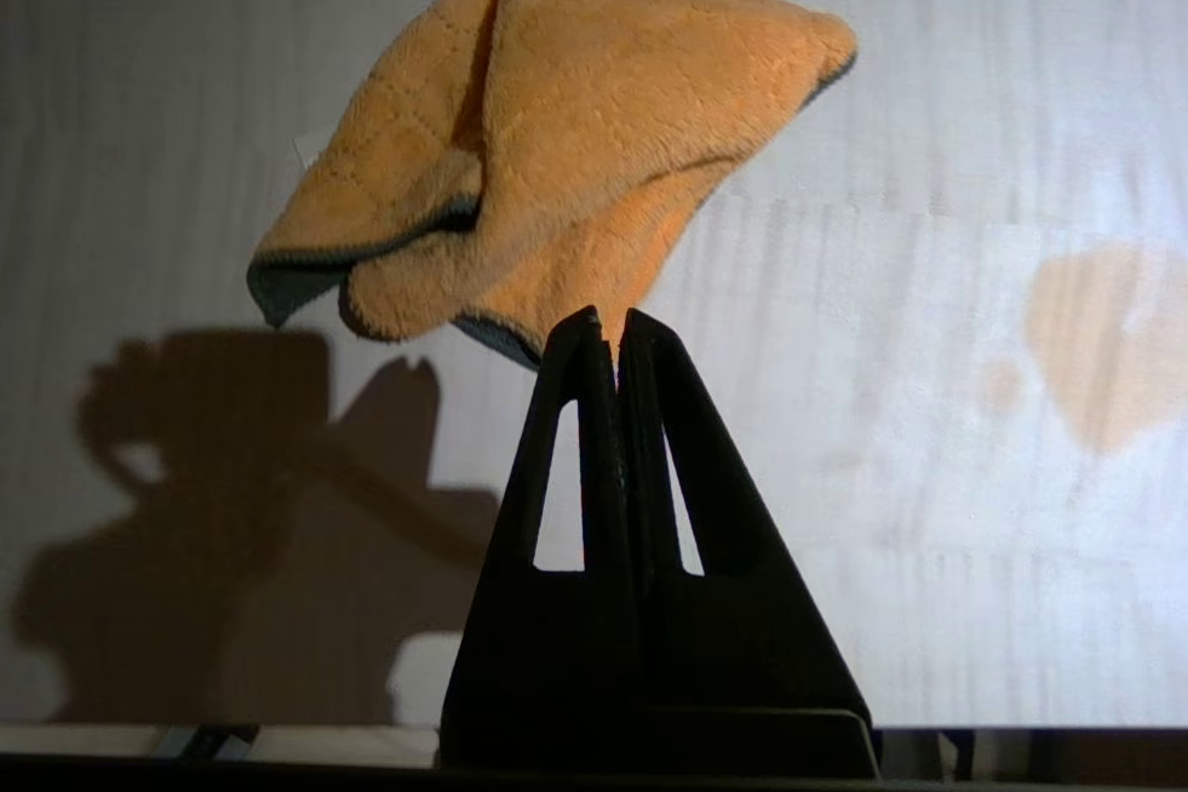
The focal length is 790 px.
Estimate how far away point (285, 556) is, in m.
0.285
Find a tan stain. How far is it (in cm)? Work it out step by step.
Pixel: (1130, 338)
Edges: (1090, 251), (1184, 412)
Apparent span = √((1184 - 1090)² + (412 - 251)²) = 186 px
True span ≈ 8.3 cm
Depth = focal length · true span / apparent span = 790 · 8.3 / 186 = 35.3 cm
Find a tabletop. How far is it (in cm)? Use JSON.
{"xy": [974, 598], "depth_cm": 32.6}
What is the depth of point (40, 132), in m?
0.269
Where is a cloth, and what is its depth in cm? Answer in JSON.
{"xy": [550, 137], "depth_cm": 22.0}
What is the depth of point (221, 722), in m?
0.283
